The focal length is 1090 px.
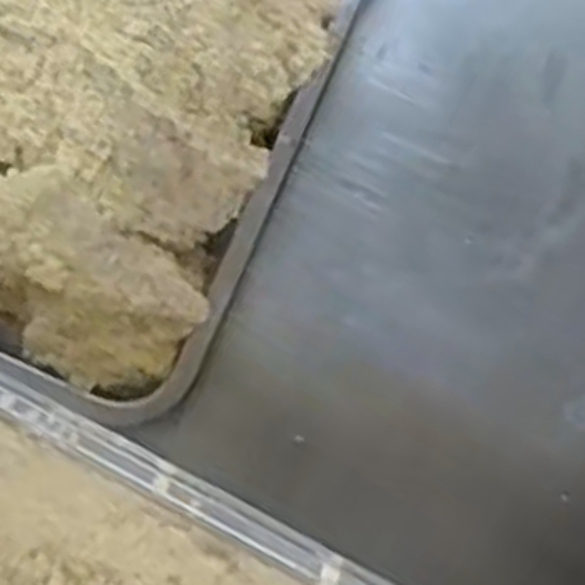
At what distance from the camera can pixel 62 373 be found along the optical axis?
0.59 m

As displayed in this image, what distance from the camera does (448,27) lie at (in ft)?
2.26

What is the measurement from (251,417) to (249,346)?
0.04m

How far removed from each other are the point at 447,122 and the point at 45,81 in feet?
0.83

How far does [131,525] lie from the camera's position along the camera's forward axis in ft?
1.97

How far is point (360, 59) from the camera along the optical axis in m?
0.68

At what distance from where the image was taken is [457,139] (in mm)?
676

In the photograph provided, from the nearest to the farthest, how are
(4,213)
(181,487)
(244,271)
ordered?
(181,487) → (4,213) → (244,271)

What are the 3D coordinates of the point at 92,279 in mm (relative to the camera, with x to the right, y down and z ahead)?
(-110, -7, 591)

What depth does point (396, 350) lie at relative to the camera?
656 millimetres

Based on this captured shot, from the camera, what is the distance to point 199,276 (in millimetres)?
648

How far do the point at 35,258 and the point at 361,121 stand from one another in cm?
22.2

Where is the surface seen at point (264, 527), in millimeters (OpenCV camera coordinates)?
(-13, 103, 490)

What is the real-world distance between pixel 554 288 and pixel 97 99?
0.961 ft

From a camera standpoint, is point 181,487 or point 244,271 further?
point 244,271

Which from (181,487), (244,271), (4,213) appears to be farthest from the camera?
(244,271)

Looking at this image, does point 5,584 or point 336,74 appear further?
point 336,74

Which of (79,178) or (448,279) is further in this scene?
(448,279)

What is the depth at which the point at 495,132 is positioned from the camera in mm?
678

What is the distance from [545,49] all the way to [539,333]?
0.18 m

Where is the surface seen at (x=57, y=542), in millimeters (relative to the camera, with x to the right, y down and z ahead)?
(-130, 138, 607)

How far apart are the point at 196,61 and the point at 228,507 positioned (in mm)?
237

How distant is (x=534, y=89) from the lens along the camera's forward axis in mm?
686
